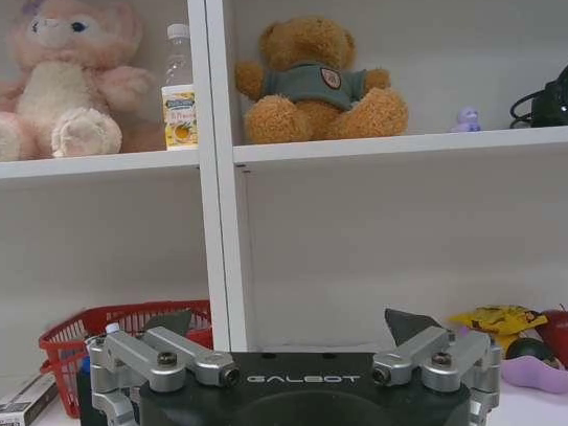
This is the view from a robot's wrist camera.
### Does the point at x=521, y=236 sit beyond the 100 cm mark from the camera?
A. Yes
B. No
B.

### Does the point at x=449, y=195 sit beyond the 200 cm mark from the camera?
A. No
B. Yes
A.

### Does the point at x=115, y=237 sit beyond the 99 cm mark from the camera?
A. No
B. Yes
A.

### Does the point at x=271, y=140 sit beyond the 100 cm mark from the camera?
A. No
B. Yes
A.

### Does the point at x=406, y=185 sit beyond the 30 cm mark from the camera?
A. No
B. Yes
B.

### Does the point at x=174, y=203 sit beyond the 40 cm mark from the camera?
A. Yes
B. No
A.

